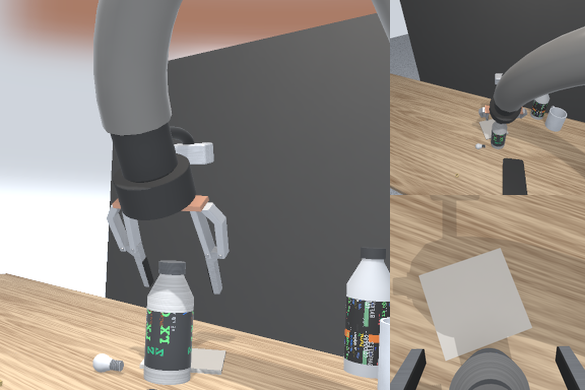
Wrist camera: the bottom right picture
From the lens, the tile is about twenty-four centimetres away.
